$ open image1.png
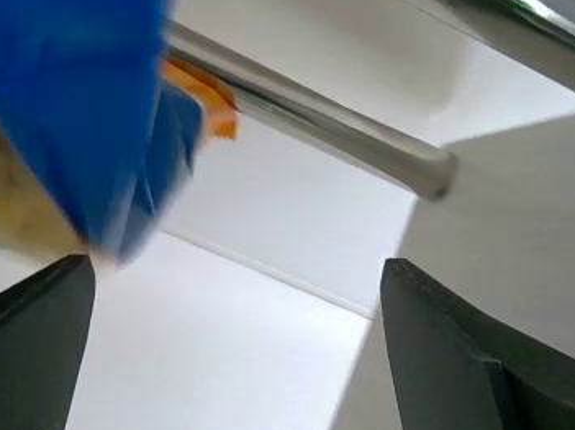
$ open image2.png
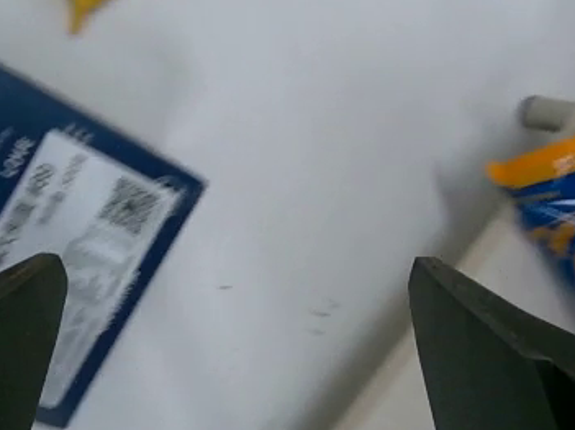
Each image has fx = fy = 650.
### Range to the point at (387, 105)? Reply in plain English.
Roughly 439 mm.

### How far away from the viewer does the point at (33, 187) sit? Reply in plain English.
Depth: 265 mm.

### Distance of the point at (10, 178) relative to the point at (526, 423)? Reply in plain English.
Looks like 229 mm.

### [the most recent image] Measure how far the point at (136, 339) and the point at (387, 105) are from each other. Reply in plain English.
I get 225 mm.

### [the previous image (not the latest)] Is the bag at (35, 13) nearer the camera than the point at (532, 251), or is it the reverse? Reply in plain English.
Going with the bag at (35, 13).

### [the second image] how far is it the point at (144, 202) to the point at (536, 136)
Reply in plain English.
342 mm or so.

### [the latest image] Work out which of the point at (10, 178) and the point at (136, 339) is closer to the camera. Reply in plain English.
It looks like the point at (10, 178) is nearer.

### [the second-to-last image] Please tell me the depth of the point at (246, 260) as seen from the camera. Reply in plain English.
That's 506 mm.

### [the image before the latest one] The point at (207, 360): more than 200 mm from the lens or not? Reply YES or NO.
YES

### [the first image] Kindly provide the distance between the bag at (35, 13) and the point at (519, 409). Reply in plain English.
I get 94 mm.

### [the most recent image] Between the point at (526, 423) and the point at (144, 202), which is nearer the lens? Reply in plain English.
Looks like the point at (526, 423).

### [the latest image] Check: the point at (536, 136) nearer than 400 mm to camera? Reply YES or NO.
NO

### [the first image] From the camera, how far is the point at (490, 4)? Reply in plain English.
That's 131 mm.

